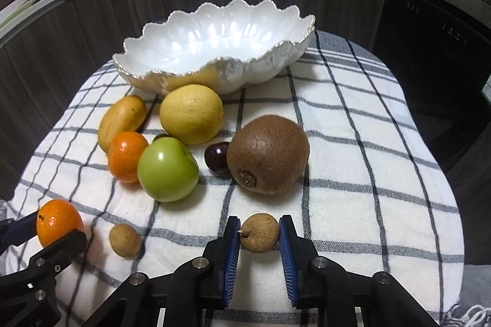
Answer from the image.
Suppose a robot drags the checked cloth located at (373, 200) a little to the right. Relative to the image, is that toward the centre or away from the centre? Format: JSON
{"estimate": "away from the centre"}
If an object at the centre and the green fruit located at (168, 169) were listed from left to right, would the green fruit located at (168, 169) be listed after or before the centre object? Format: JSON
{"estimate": "before"}
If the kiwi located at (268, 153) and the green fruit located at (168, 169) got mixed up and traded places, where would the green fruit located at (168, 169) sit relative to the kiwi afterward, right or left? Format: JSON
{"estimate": "right"}
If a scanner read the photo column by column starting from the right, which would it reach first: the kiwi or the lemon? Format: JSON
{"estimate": "the kiwi"}
